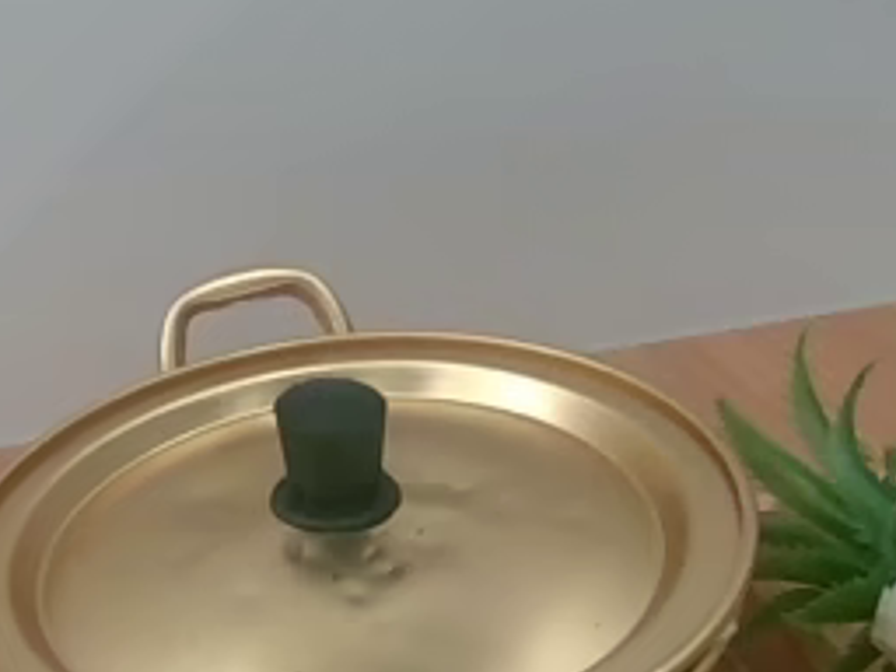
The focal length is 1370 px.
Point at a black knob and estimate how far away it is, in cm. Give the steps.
Position in the image: (334, 488)
Edge pixels: (336, 379), (336, 530)
Apparent size = 530 - 379 = 151 px
Actual size ≈ 3.1 cm
Distance from the camera = focal length · actual size / apparent size = 1370 · 3.1 / 151 = 28.1 cm
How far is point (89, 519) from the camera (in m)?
0.320
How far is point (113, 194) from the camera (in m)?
0.457
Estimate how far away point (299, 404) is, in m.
0.280
